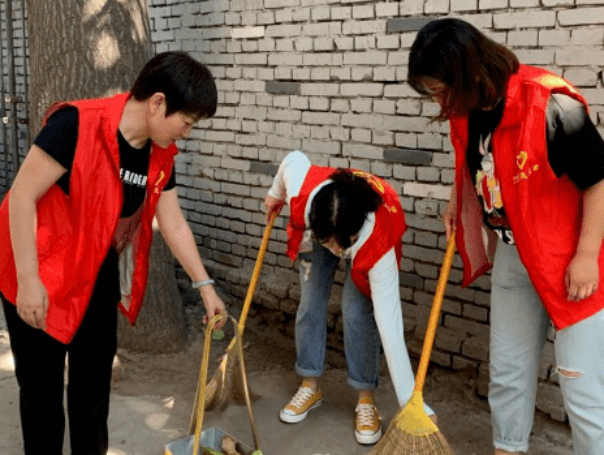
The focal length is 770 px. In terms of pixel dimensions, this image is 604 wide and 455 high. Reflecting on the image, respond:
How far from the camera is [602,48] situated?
3242 millimetres

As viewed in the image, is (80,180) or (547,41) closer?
(80,180)

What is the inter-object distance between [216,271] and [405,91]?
1.99m

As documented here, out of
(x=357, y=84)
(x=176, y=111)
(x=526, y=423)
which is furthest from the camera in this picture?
(x=357, y=84)

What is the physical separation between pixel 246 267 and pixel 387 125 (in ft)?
4.91

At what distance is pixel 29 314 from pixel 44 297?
0.08 m

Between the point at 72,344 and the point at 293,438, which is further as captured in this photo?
the point at 293,438

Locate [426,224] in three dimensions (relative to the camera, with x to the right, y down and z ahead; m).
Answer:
(0.65, -0.01, 4.04)

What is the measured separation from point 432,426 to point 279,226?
7.01ft

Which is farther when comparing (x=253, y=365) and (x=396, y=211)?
(x=253, y=365)

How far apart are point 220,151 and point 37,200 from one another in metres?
2.70

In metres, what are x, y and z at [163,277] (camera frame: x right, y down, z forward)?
(-0.80, 0.29, 4.44)

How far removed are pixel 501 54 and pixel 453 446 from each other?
185 cm

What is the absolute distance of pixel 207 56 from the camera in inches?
202

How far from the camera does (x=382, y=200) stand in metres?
3.28

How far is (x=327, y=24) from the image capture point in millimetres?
4377

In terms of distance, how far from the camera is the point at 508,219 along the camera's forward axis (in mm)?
2685

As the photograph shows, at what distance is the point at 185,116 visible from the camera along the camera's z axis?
2.51 meters

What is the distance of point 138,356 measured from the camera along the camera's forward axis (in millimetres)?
4406

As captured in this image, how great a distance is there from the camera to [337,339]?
14.8ft

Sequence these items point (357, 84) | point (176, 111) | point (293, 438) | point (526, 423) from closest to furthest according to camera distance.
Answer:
point (176, 111), point (526, 423), point (293, 438), point (357, 84)

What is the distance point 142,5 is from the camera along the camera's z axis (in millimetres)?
4295

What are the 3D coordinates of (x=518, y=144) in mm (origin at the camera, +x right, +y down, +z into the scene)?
(697, -268, 2492)
